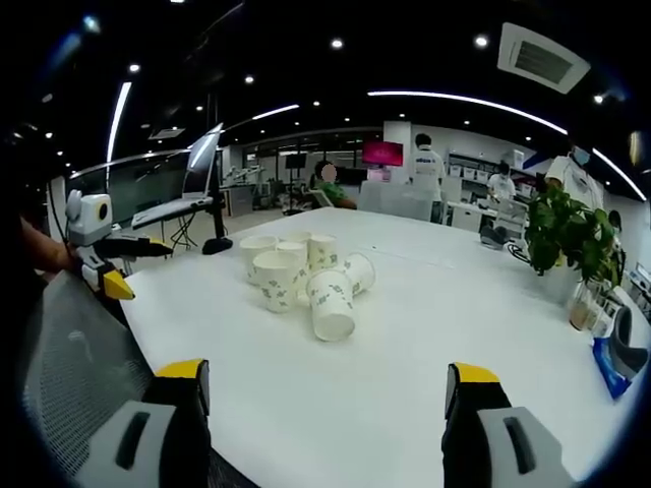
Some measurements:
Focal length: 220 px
1. Looking at this picture, how long is the white paper cup @ <329, 287>?
a. 216 mm
b. 102 mm
c. 961 mm
d. 456 mm
b
2. Which of the wider white cup @ <321, 248> or the white paper cup @ <329, 287> is the shorter distance from the camera?
a. the wider white cup
b. the white paper cup
b
3. How wide does the hand have to open to take the white paper cup @ <329, 287>?
a. 52 mm
b. 29 mm
a
4. In three-dimensional space, how far apart are the white paper cup @ <329, 287> and the wider white cup @ <321, 248>?
a. 265 mm
b. 136 mm
b
